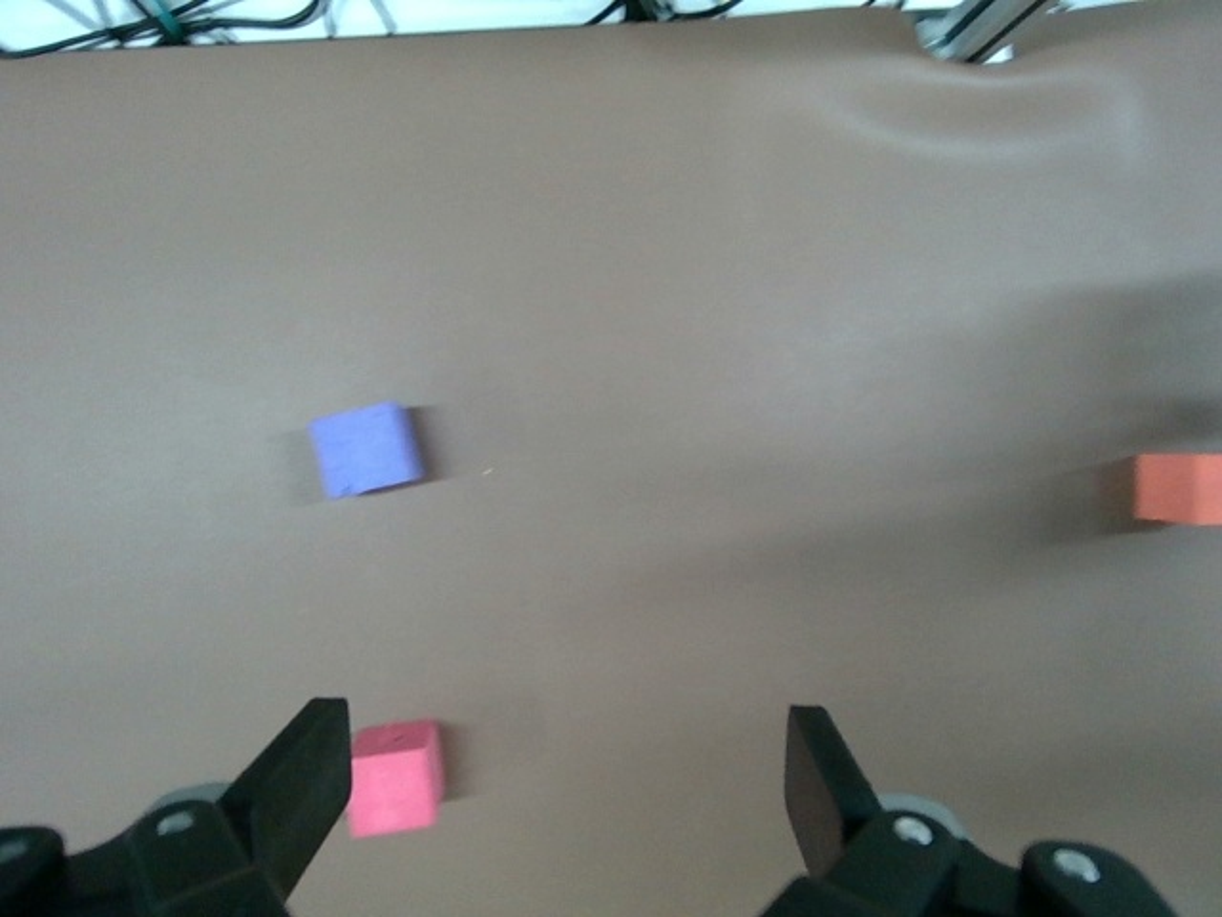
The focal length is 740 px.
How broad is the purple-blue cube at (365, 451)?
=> 7.0 cm.
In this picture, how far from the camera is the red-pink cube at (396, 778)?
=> 54.8 cm.
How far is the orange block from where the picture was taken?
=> 63.4 cm.
